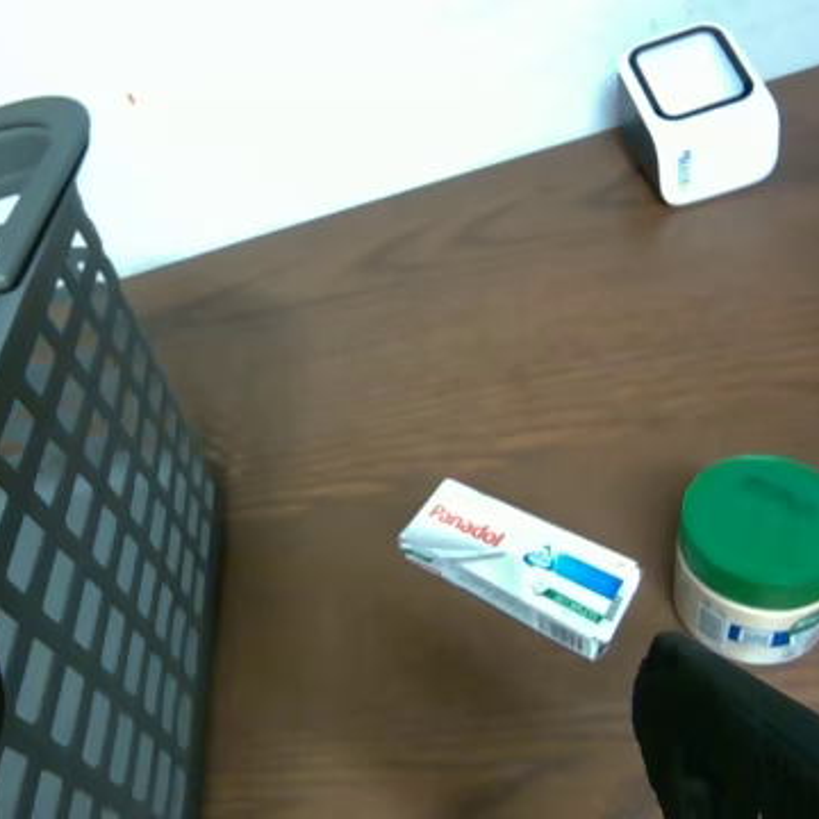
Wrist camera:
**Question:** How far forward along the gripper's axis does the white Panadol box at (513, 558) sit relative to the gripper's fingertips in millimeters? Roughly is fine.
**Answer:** about 249 mm

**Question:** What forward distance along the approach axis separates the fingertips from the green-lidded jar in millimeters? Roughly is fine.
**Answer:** about 183 mm

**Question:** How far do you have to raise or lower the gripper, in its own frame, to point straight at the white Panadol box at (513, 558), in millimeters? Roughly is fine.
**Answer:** down: 173 mm

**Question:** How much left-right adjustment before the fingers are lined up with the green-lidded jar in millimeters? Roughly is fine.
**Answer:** right: 187 mm

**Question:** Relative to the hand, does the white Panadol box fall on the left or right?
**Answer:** right

